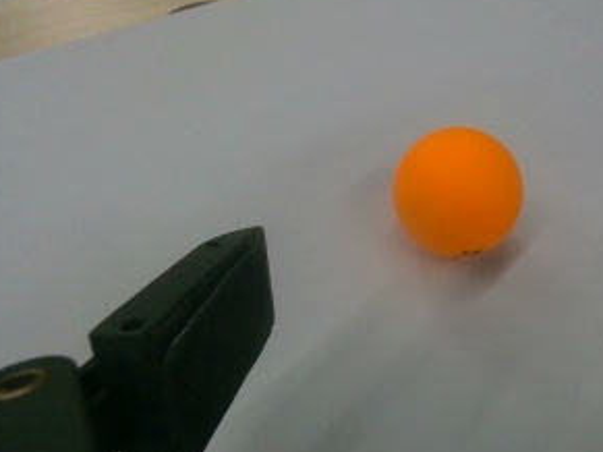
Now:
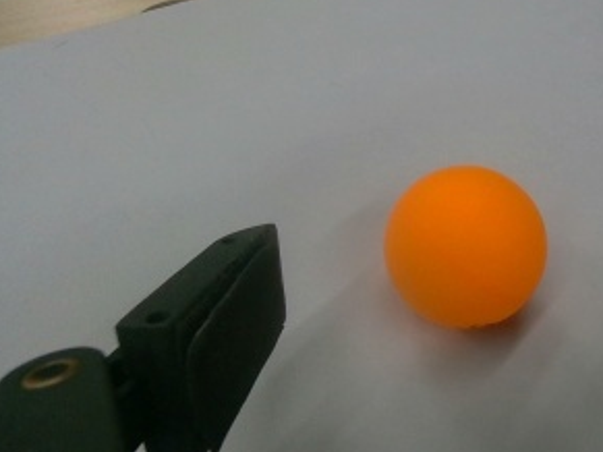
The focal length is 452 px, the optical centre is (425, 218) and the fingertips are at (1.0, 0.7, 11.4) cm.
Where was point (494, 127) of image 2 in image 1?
[486, 108]
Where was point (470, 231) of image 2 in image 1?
[461, 176]
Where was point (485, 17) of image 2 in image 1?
[479, 15]
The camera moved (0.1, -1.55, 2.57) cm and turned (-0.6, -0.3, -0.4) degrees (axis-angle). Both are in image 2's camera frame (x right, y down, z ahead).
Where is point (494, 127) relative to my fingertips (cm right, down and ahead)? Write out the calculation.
In image 1: (486, 108)
Lens distortion: small
Without the rotation = (486, 108) rotated by (0.6, 0.3, 0.4) degrees = (489, 103)
Shift in y = 103 - 127 = -24 px
Pixels from centre = 103 - 218 = -115 px
Depth = (focal length * move down - pixels from centre * move ahead) / shift = (452 * (-1.55) - (-115) * 2.57) / (-24) = (-700.6 - (-295.55)) / (-24) = -405.05 / (-24) = 16.9 cm
Right of the camera = (x - centre x) * depth / focal length = (494 - 425) * 16.9 / 452 = 2.6 cm
Down from the camera = (y - centre y) * depth / focal length = (127 - 218) * 16.9 / 452 = -3.4 cm
From the fingertips = (right, down, depth) - fingertips = (2.6, -3.4, 16.9) - (1.0, 0.7, 11.4) = (1.6, -4.1, 5.5) cm
Is that point where the fingertips would close? no
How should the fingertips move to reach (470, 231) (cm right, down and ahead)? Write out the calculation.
In image 1: (461, 176)
Lens distortion: small
Without the rotation = (461, 176) rotated by (0.6, 0.3, 0.4) degrees = (464, 171)
Shift in y = 171 - 231 = -60 px
Pixels from centre = 171 - 218 = -47 px
Depth = (focal length * move down - pixels from centre * move ahead) / shift = (452 * (-1.55) - (-47) * 2.57) / (-60) = (-700.6 - (-120.79)) / (-60) = -579.81 / (-60) = 9.7 cm
Right of the camera = (x - centre x) * depth / focal length = (470 - 425) * 9.7 / 452 = 1.0 cm
Down from the camera = (y - centre y) * depth / focal length = (231 - 218) * 9.7 / 452 = 0.3 cm
From the fingertips = (right, down, depth) - fingertips = (1.0, 0.3, 9.7) - (1.0, 0.7, 11.4) = (0.0, -0.4, -1.7) cm
Is that point where the fingertips would close? yes
